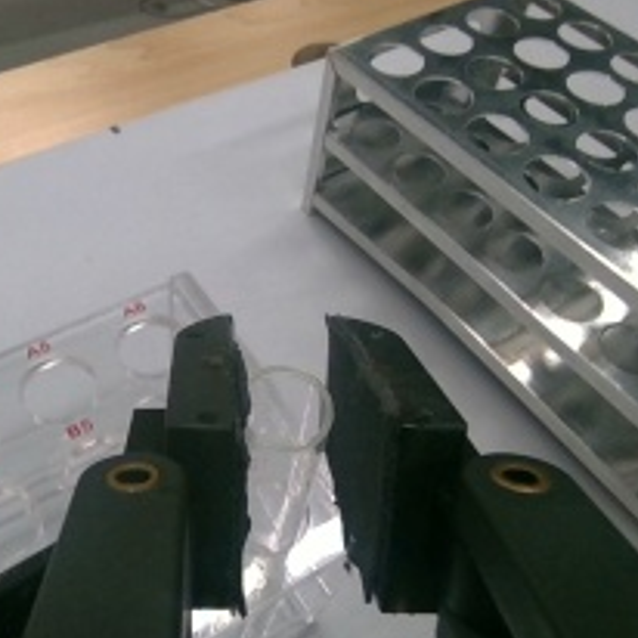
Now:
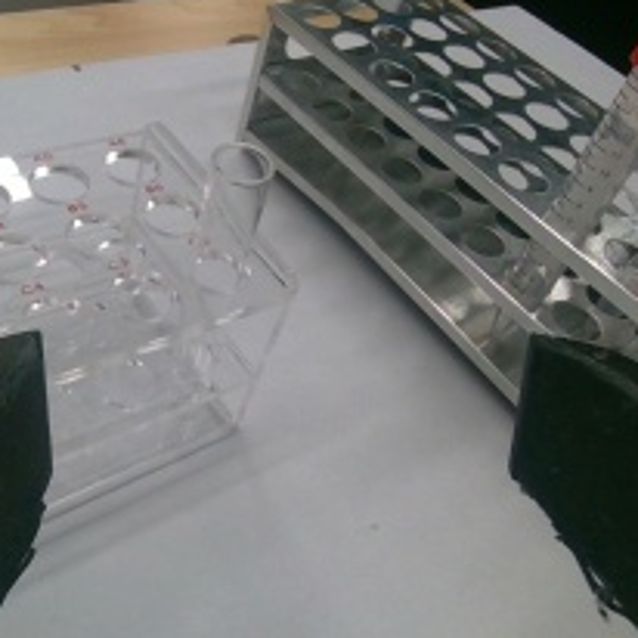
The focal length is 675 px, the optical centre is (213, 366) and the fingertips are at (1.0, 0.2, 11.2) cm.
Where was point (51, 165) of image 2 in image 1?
[49, 357]
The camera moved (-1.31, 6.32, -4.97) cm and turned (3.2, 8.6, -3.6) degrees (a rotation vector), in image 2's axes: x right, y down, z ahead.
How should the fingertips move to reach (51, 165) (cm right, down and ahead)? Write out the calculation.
Match in image 1: (49, 357)
Lens distortion: small
Corrected for the turn = (49, 357) rotated by (-3.2, -8.6, 3.6) degrees = (-64, 381)
Parallax in y = 381 - 165 = 216 px
Pixels from centre = 381 - 366 = 15 px
Depth = (focal length * move down - pixels from centre * move ahead) / parallax = (675 * 6.32 - 15 * (-4.97)) / 216 = (4266 - (-74.55)) / 216 = 4340.55 / 216 = 20.1 cm
Right of the camera = (x - centre x) * depth / focal length = (51 - 213) * 20.1 / 675 = -4.8 cm
Down from the camera = (y - centre y) * depth / focal length = (165 - 366) * 20.1 / 675 = -6.0 cm
Offset = (right, down, depth) - fingertips = (-4.8, -6.0, 20.1) - (1.0, 0.2, 11.2) = (-5.8, -6.2, 8.9) cm
If I closed now, would that point be between the fingertips? no
